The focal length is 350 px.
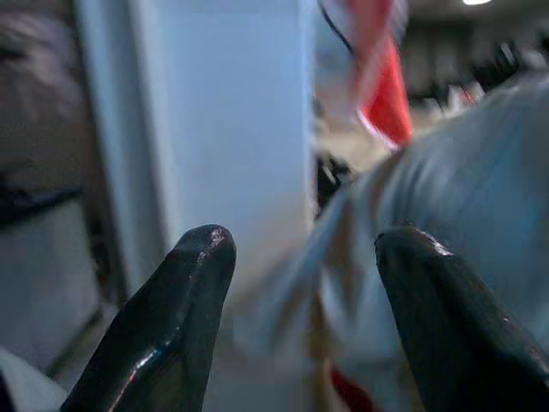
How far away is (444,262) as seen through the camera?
0.074 m

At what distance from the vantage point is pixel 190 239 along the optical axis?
87 mm

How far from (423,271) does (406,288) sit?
0.034ft

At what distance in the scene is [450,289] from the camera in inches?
2.65

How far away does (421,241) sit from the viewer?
0.084 metres

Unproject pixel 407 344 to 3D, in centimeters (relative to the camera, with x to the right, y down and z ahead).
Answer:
(3.1, 3.3, 8.3)

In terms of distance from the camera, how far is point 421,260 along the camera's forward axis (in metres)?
0.078

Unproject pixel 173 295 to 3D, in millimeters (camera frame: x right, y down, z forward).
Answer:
(-20, 17, 66)

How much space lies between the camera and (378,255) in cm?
10.4

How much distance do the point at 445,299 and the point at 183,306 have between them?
50mm

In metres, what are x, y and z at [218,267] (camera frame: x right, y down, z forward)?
(-0.014, 0.015, 0.085)

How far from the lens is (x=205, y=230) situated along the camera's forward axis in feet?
0.302

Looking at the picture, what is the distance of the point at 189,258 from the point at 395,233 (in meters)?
0.055

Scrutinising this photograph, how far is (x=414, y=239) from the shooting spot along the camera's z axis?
8.6 cm

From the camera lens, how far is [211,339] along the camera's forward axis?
0.261 ft
